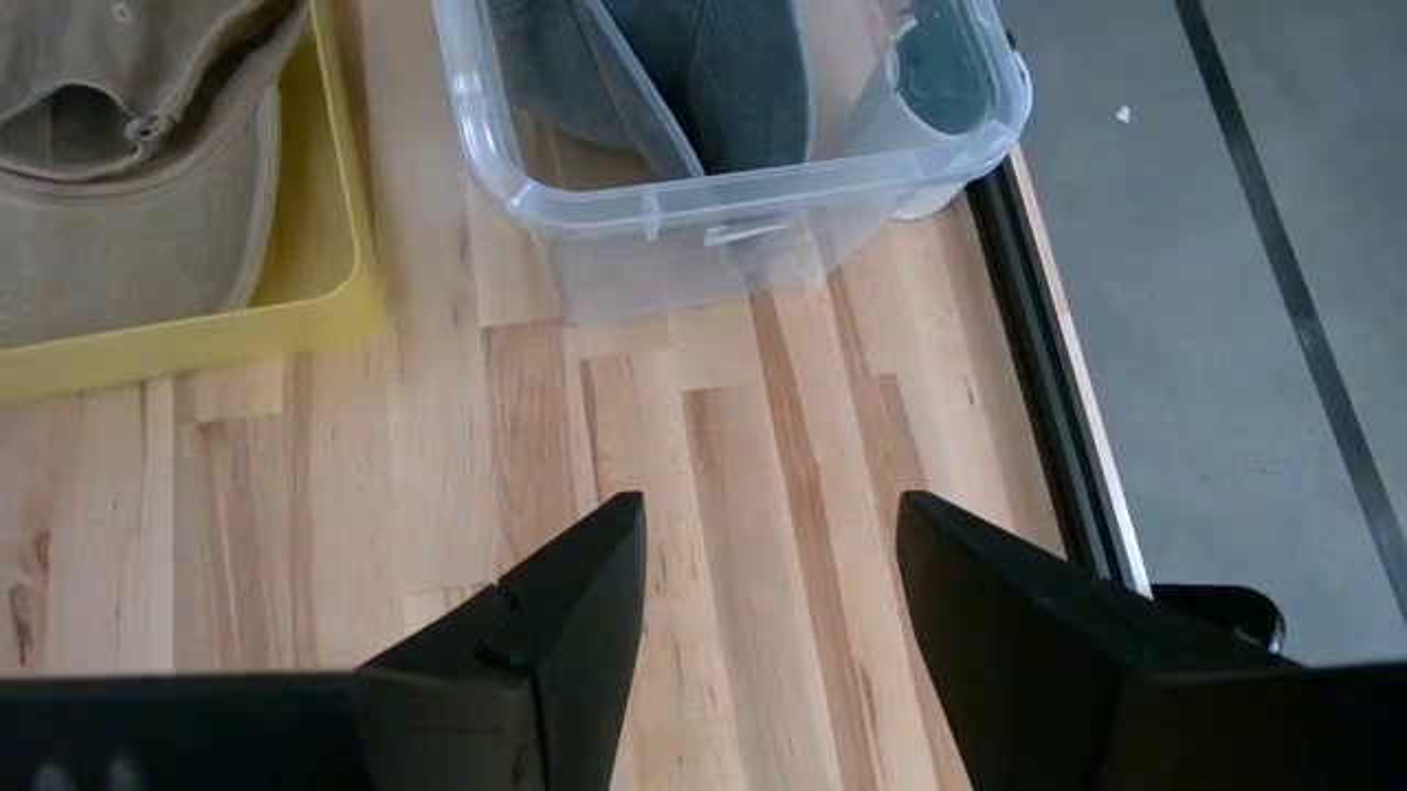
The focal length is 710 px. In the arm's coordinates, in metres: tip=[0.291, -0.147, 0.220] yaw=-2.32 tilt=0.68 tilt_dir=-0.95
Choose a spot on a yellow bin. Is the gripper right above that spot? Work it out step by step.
Yellow bin: pixel (223, 354)
Spot straight below the gripper: (656, 587)
Offset right in the picture: about -0.193 m
Offset up in the picture: about 0.093 m
Picture right, in the arm's axes = (cos(yaw), sin(yaw)) = (cos(-2.32), sin(-2.32)) = (-0.681, -0.732)
Picture up, in the arm's axes = (-sin(yaw), cos(yaw)) = (0.732, -0.681)
Move = offset right * picture right + offset up * picture up = -0.193 * (-0.681, -0.732) + 0.093 * (0.732, -0.681) = (0.200, 0.078) m
New position = tip + move = (0.291, -0.147) + (0.200, 0.078) = (0.491, -0.069) m
Distance to move = sqrt(0.200^2 + 0.078^2) = 0.215 m
Lined up (within 0.02 m)? 0.215 >= 0.02, so no
